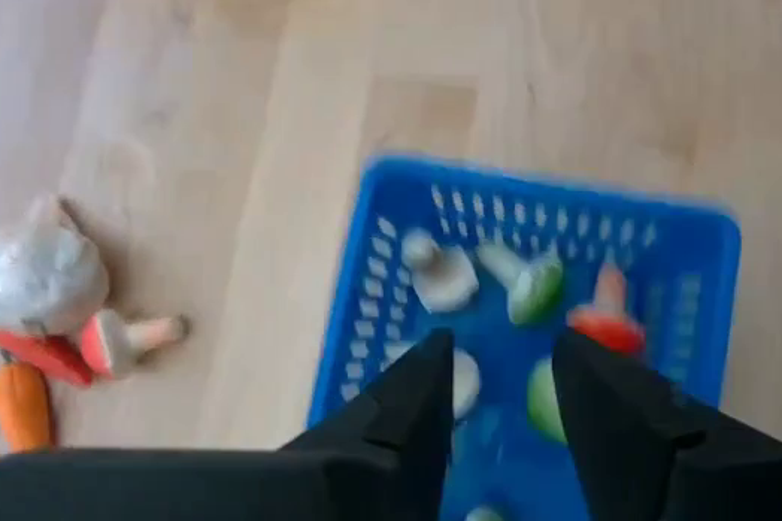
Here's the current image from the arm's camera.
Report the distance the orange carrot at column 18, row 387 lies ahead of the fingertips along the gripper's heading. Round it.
about 8 cm

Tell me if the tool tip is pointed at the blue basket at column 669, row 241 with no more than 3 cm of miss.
no

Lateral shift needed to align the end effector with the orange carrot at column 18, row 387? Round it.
20 cm to the left

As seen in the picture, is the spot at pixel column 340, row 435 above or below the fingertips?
below

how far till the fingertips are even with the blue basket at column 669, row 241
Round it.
about 5 cm

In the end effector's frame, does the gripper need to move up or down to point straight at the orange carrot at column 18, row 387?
down

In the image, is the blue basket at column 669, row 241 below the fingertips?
no

